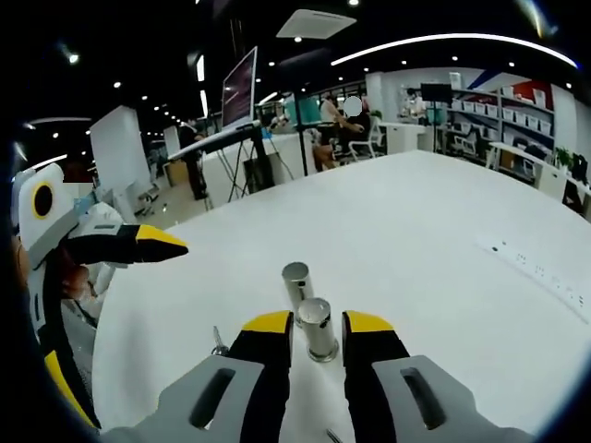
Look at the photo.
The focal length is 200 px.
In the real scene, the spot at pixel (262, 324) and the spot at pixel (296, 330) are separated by 85 mm, point to point.
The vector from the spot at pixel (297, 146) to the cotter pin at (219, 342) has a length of 1920 mm.
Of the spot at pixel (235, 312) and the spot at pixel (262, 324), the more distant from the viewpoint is the spot at pixel (235, 312).
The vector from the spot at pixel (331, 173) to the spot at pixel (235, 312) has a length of 453 mm.
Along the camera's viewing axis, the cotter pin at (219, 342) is 93 mm out.
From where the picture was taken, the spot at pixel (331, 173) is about 540 mm away.
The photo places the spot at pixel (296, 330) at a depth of 157 mm.
